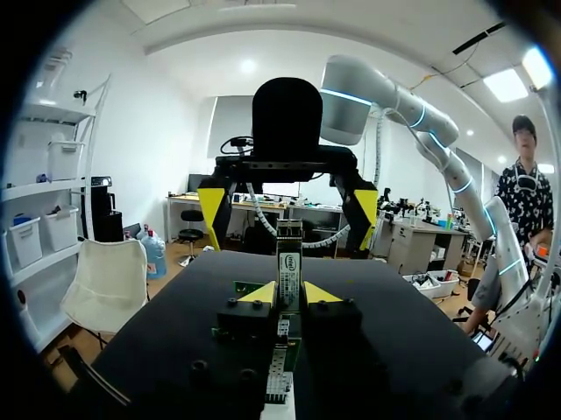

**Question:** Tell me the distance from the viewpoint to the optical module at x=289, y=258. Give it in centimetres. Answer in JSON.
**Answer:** {"result_cm": 10.9}

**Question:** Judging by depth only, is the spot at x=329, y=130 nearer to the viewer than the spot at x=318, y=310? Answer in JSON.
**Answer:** {"result": false}

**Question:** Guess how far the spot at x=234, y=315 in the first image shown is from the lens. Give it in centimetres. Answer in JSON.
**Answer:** {"result_cm": 7.2}

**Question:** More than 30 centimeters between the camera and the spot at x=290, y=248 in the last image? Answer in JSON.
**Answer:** {"result": false}

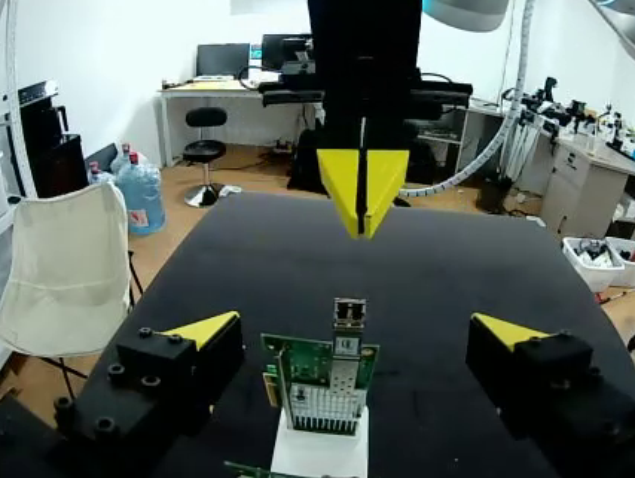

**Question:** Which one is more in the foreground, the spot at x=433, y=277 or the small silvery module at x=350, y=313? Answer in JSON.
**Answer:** {"result": "small silvery module at x=350, y=313"}

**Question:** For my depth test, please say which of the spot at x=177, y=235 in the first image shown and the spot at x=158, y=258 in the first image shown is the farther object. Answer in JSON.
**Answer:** {"result": "spot at x=177, y=235 in the first image shown"}

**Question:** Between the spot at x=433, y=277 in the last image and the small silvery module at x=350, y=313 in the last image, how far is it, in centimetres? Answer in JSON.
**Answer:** {"result_cm": 32.5}

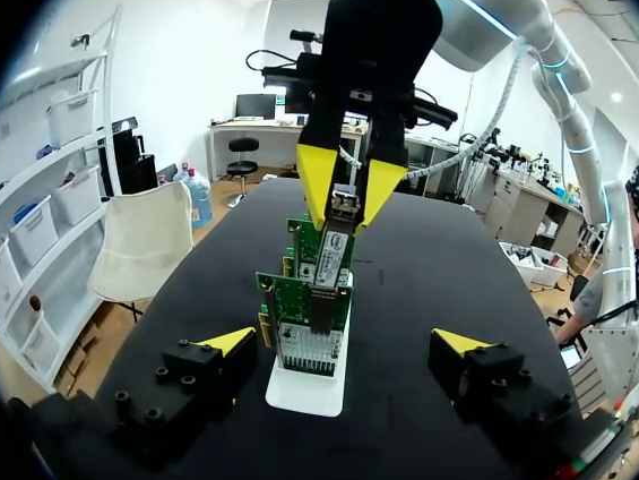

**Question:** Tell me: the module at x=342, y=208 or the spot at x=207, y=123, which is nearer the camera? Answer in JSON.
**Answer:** {"result": "module at x=342, y=208"}

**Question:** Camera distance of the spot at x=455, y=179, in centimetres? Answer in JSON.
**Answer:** {"result_cm": 243.5}

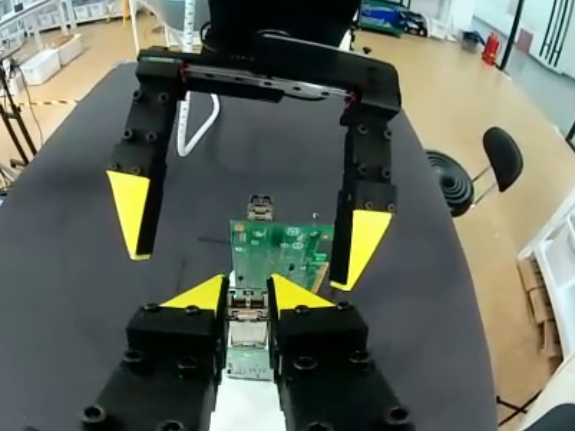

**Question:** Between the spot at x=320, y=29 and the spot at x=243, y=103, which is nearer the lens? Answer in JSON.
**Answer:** {"result": "spot at x=320, y=29"}

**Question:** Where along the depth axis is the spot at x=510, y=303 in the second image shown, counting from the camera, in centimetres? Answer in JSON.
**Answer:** {"result_cm": 37.7}

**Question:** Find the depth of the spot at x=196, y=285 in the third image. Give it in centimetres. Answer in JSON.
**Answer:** {"result_cm": 33.6}

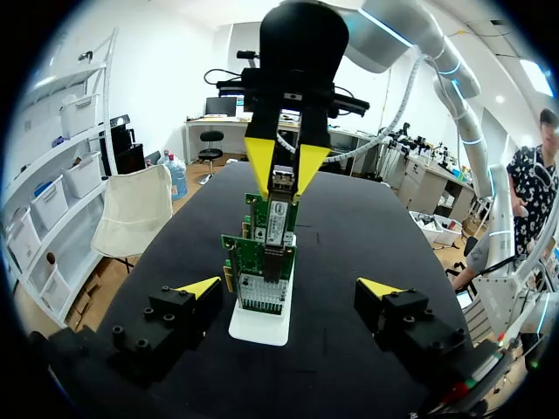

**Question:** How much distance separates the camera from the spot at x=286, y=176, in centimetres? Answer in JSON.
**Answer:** {"result_cm": 12.8}

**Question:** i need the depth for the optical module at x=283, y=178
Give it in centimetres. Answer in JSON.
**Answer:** {"result_cm": 12.7}

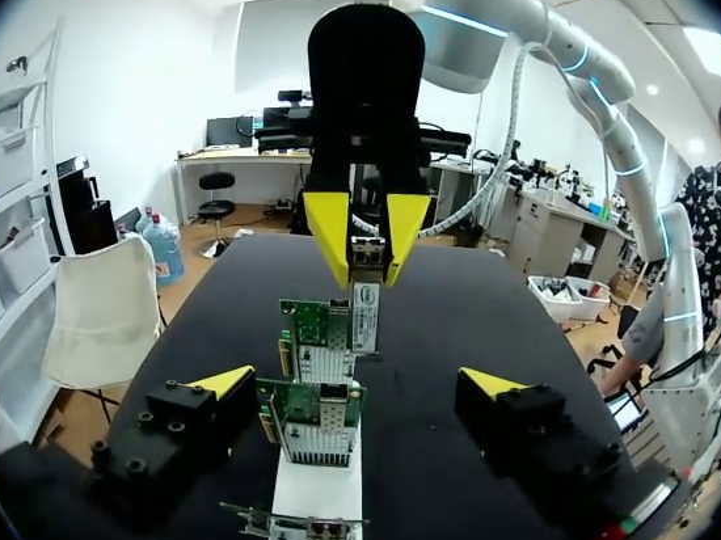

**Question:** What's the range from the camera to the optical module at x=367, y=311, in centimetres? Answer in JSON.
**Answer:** {"result_cm": 13.4}

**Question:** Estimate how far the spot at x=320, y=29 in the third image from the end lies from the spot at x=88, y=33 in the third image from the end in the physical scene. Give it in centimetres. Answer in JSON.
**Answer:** {"result_cm": 447.7}

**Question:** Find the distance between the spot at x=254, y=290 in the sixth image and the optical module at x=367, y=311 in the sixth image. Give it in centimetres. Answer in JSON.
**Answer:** {"result_cm": 37.8}

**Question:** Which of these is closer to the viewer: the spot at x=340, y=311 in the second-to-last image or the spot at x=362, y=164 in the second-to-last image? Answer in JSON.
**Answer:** {"result": "spot at x=340, y=311 in the second-to-last image"}

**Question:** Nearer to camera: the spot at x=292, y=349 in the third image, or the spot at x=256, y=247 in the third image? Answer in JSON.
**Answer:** {"result": "spot at x=292, y=349 in the third image"}

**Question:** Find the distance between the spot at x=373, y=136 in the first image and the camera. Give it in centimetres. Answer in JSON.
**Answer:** {"result_cm": 280.6}

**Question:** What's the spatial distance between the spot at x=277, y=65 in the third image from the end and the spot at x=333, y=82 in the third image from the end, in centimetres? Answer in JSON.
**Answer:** {"result_cm": 2.8}

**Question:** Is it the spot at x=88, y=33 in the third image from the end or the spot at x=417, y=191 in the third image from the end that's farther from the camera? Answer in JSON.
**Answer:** {"result": "spot at x=88, y=33 in the third image from the end"}

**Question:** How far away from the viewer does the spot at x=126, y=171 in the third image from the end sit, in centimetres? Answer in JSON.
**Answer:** {"result_cm": 11.6}

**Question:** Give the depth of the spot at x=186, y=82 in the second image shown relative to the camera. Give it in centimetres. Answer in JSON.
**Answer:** {"result_cm": 250.7}

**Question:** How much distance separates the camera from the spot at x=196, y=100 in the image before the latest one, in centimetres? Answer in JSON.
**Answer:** {"result_cm": 231.5}

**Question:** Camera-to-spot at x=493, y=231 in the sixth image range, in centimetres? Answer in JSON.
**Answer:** {"result_cm": 229.0}

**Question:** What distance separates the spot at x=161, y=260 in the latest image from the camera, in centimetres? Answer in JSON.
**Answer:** {"result_cm": 152.1}

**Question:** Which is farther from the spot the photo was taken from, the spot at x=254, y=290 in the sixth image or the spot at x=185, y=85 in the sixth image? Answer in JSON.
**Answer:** {"result": "spot at x=185, y=85 in the sixth image"}

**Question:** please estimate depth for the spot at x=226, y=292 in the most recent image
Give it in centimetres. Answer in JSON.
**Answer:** {"result_cm": 44.4}

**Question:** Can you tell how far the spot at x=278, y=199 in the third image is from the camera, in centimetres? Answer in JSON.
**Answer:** {"result_cm": 61.5}

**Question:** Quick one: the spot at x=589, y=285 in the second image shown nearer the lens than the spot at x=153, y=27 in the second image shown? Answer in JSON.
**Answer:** {"result": true}

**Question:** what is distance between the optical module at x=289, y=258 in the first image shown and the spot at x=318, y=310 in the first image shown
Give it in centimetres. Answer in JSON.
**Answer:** {"result_cm": 3.8}

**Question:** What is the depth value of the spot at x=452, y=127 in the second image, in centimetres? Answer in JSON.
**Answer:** {"result_cm": 237.8}

